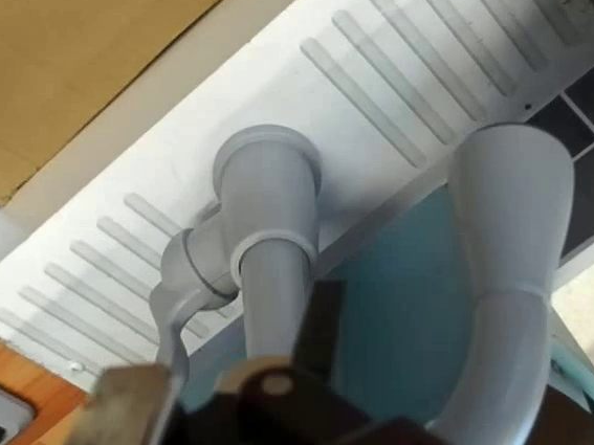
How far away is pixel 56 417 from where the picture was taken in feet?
1.493

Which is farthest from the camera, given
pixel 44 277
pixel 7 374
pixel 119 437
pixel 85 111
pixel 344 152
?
pixel 85 111

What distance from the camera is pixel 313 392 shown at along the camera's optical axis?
0.111m

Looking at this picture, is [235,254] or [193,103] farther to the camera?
[193,103]

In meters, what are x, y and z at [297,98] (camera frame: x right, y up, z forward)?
(0.001, 0.056, 0.355)

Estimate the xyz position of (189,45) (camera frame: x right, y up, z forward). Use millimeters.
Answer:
(-55, 93, 420)

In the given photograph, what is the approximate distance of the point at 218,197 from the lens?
1.214 ft

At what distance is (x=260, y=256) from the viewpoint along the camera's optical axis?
300 millimetres

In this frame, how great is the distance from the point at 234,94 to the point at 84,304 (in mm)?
139

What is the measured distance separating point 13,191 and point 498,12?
304 millimetres

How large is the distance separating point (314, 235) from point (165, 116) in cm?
9.5

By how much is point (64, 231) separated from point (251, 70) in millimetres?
122

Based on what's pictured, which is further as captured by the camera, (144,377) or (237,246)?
(237,246)

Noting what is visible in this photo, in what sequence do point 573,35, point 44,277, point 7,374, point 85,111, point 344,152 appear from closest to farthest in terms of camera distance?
1. point 573,35
2. point 344,152
3. point 44,277
4. point 7,374
5. point 85,111

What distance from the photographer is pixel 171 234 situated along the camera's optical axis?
1.285 ft

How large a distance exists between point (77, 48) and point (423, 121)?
198 millimetres

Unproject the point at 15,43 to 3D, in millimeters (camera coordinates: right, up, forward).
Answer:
(-145, 94, 436)

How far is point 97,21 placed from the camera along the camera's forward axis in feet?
1.422

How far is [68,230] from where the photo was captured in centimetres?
39.0

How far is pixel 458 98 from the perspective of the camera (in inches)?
13.97

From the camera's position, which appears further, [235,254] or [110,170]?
[110,170]

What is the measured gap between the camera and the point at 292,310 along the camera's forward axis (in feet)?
0.914

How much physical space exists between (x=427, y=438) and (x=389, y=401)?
0.195m
